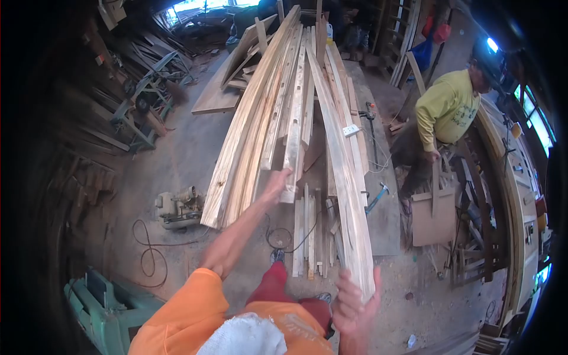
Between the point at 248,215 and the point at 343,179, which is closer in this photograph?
the point at 343,179

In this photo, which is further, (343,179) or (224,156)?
(224,156)

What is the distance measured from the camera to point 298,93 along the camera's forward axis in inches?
31.45

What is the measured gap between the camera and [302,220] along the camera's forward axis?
5.073 feet

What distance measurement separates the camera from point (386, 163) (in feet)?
4.210

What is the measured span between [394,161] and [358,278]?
1457 mm

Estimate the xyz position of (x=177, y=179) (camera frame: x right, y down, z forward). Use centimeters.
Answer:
(-123.2, -11.0, 183.3)

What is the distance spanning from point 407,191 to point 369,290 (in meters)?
1.573

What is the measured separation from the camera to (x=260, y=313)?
1.403 feet

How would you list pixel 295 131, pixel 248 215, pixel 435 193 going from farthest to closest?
pixel 435 193 → pixel 295 131 → pixel 248 215

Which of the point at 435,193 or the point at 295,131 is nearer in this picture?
the point at 295,131

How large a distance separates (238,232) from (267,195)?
0.409 feet

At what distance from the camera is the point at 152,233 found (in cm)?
166.2

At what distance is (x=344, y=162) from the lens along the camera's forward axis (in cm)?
41.6

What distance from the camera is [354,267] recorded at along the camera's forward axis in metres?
0.275

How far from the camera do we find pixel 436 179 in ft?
3.076

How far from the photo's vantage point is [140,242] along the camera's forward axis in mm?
1648

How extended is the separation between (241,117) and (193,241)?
1385 millimetres

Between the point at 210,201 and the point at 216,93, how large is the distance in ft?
3.764

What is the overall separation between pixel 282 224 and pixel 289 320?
4.215ft

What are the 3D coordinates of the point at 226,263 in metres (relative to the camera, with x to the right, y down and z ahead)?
(-0.131, 0.170, 0.377)

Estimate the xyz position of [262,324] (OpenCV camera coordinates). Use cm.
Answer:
(-2.9, 17.8, 18.9)

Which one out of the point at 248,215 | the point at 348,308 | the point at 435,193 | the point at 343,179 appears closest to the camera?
the point at 348,308
